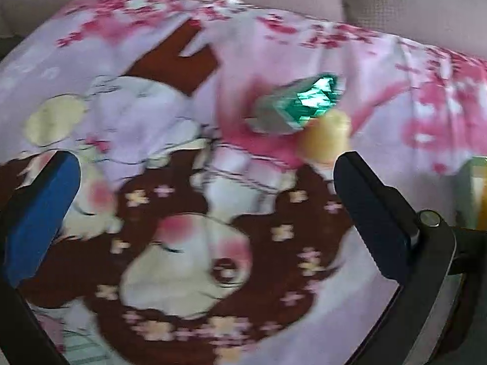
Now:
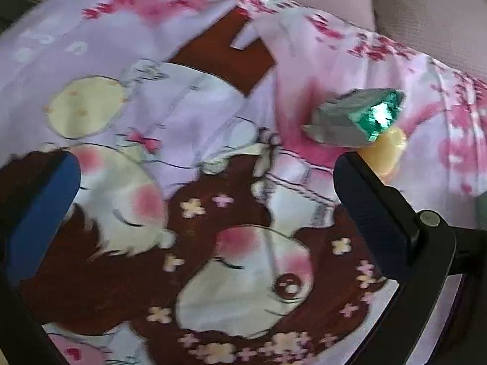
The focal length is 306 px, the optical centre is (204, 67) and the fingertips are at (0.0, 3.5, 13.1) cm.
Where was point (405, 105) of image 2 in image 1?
[356, 88]
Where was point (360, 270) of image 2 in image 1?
[302, 257]
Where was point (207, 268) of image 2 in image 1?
[148, 251]
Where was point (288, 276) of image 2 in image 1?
[225, 260]
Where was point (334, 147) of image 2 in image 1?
[274, 137]
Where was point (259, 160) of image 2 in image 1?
[199, 154]
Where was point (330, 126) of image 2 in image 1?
[264, 116]
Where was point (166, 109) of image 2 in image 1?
[117, 115]
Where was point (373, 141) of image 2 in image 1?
[304, 126]
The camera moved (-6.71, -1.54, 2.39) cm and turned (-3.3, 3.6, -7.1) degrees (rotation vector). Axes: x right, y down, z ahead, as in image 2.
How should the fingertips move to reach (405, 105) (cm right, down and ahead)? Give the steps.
Same point in image 1: (356, 88)
Lens distortion: too large to triangulate
Depth by eye ≈ 25.7 cm
Right of the camera ≈ 20.0 cm
Down from the camera ≈ 3.7 cm
From the fingertips = (right, down, depth) - fingertips = (20.0, 3.7, 25.7) - (0.0, 3.5, 13.1) = (20.0, 0.2, 12.6) cm
Would the fingertips close on that exact spot? no
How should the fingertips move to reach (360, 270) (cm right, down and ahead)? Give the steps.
Same point in image 1: (302, 257)
Lens distortion: too large to triangulate
Depth by eye ≈ 15.7 cm
Right of the camera ≈ 10.8 cm
Down from the camera ≈ 14.1 cm
From the fingertips = (right, down, depth) - fingertips = (10.8, 14.1, 15.7) - (0.0, 3.5, 13.1) = (10.8, 10.6, 2.6) cm
Would the fingertips close on that exact spot? no
